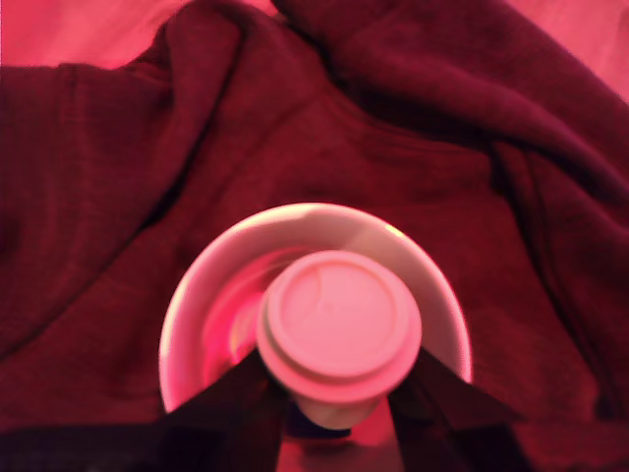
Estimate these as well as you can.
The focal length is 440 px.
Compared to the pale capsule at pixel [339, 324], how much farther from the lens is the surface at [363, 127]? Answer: 5.1 in
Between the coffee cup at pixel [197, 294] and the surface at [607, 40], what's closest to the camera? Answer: The coffee cup at pixel [197, 294]
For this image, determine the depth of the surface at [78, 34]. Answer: 9.3 in
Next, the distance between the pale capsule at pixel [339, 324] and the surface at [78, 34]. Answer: 9.0 in
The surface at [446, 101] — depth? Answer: 8.3 in
